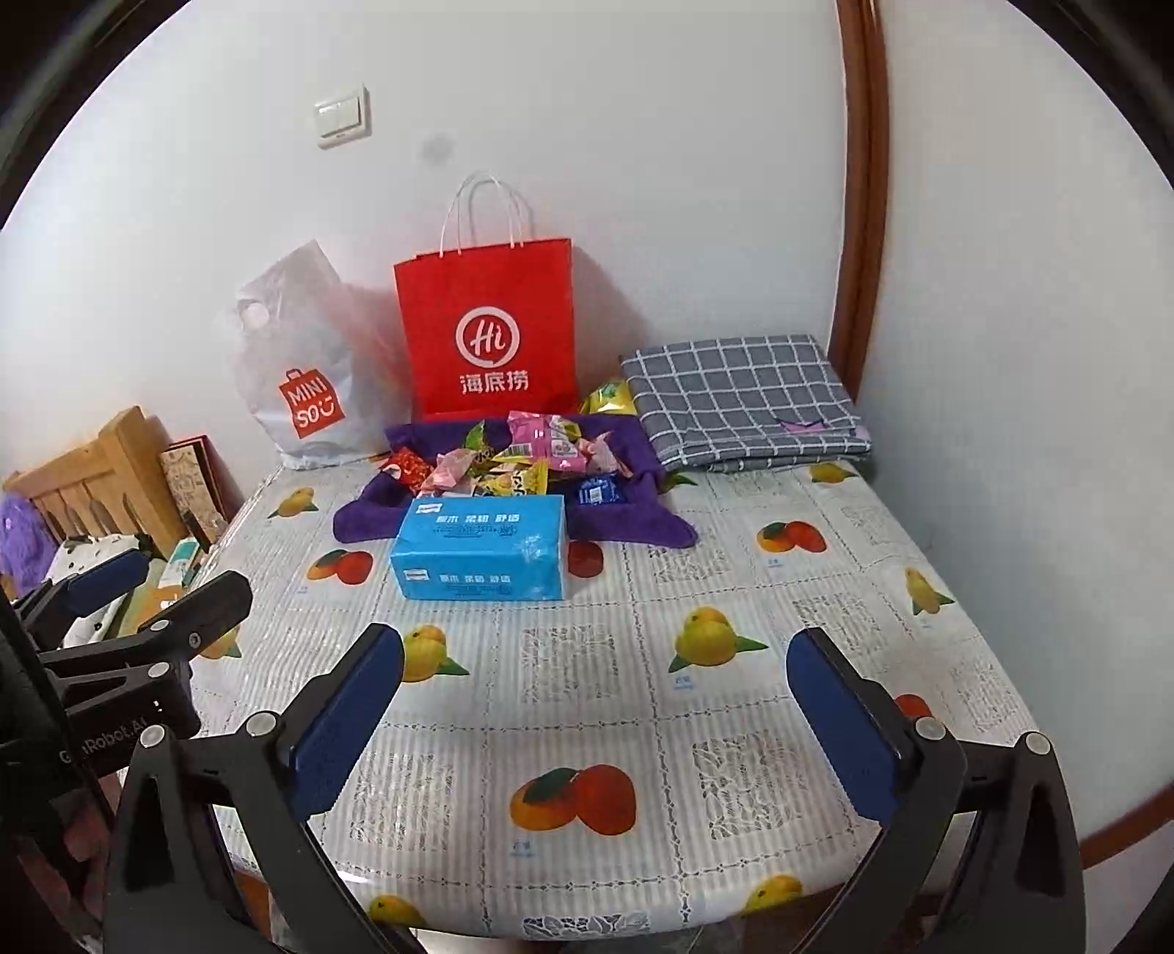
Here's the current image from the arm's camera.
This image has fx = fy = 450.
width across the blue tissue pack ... 10 cm
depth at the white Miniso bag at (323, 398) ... 54 cm
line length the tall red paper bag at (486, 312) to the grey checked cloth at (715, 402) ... 34 cm
